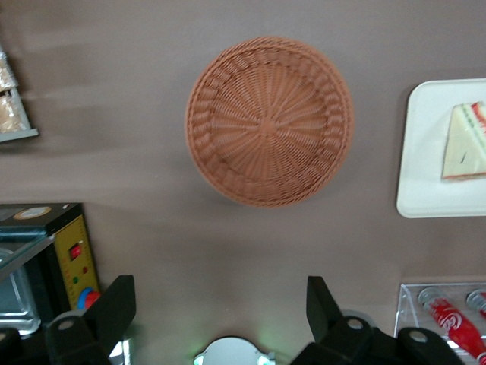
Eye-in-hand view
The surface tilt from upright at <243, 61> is 33°.
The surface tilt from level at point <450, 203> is 0°.
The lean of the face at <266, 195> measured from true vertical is 37°.
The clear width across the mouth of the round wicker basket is 27.3 centimetres.
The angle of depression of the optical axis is 73°.
